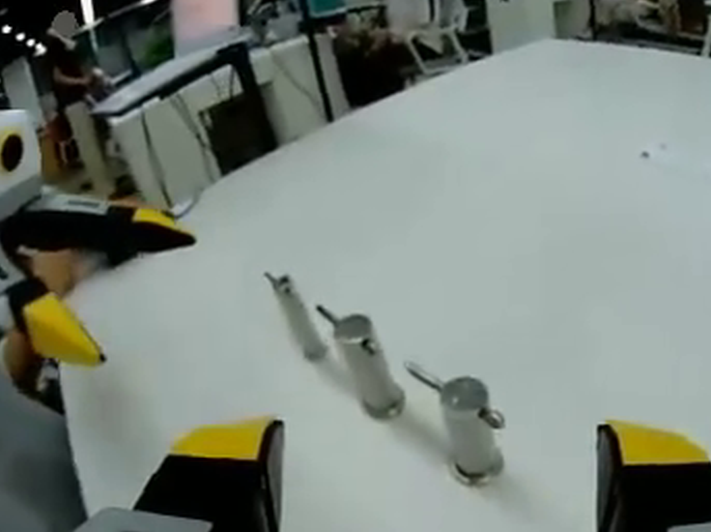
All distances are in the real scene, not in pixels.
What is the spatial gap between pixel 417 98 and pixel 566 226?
46.6 cm

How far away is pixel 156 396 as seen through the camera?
0.971ft

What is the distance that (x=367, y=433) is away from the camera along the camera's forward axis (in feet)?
0.763

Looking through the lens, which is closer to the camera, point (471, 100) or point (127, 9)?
point (471, 100)

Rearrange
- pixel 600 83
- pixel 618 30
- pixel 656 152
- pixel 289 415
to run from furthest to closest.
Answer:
pixel 618 30 > pixel 600 83 > pixel 656 152 > pixel 289 415

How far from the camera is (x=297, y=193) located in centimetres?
50.7

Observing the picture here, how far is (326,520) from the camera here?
0.195 meters

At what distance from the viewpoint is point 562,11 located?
119.42 inches

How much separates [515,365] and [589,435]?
64 millimetres

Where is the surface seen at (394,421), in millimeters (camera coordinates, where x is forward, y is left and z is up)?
(234, -20, -87)

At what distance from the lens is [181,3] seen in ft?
2.484

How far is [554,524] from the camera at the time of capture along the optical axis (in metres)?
0.159

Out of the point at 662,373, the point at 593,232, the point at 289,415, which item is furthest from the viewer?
the point at 593,232

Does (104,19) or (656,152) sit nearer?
(656,152)

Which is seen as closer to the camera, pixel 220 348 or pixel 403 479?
pixel 403 479

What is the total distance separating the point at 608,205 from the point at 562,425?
0.735 ft

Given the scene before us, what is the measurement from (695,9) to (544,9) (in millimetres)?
2410

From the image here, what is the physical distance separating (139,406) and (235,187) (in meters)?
0.358

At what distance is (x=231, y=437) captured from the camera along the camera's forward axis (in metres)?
0.099

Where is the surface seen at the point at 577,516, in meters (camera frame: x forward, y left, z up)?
(0.158, -0.095, -0.118)

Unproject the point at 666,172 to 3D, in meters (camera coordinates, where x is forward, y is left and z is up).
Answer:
(0.350, -0.307, 0.090)

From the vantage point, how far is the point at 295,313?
0.268 metres

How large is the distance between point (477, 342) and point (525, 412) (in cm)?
6.1
